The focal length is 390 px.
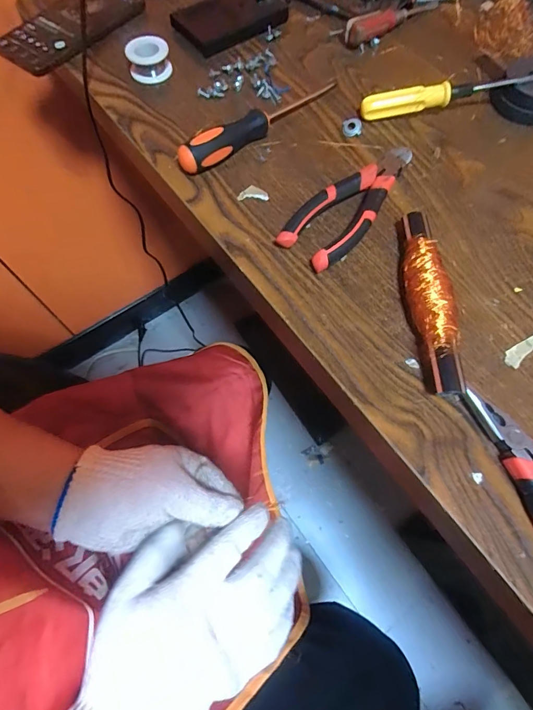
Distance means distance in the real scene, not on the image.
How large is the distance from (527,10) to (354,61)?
166 millimetres

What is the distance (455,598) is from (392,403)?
827 mm

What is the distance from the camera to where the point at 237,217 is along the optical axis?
1.126 ft

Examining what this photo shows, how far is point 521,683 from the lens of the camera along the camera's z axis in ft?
2.609

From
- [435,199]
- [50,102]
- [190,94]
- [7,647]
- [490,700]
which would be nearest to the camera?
[7,647]

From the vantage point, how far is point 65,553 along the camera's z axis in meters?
0.330

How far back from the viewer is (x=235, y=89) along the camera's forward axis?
40.3cm

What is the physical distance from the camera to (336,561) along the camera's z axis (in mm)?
891

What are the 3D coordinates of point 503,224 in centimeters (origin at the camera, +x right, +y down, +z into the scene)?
(20.5, -11.3, 34.0)

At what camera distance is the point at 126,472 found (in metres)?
0.295

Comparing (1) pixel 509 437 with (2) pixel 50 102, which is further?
(2) pixel 50 102

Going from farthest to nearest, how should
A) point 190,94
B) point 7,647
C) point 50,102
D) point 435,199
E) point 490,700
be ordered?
point 490,700 → point 50,102 → point 190,94 → point 435,199 → point 7,647

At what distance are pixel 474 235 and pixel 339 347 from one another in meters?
0.161

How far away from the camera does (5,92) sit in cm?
58.1

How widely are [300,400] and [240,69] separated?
0.751 m

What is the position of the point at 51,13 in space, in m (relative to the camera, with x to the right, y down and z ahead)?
(-0.245, -0.390, 0.448)

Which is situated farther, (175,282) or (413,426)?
(175,282)

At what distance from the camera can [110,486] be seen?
0.942 feet

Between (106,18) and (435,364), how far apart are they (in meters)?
0.519

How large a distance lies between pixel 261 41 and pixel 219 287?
748 millimetres

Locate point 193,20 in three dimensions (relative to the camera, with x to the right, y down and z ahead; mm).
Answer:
(-77, -357, 418)

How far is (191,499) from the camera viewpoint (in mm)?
304

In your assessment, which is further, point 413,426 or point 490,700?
point 490,700
